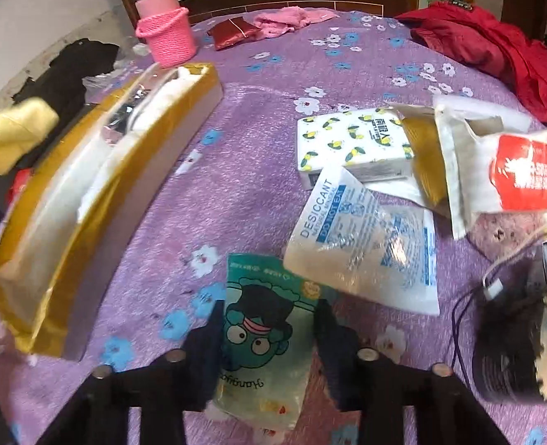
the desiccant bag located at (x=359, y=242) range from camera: 12 centimeters
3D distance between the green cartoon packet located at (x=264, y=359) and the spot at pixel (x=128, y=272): 11 centimeters
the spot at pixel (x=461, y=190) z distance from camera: 11 centimeters
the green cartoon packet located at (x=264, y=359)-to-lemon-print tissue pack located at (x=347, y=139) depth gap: 5 centimeters
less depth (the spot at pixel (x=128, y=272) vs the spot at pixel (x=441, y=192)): the spot at pixel (x=441, y=192)
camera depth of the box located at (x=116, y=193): 14 centimeters
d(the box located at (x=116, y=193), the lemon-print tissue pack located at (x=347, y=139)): 15 centimeters
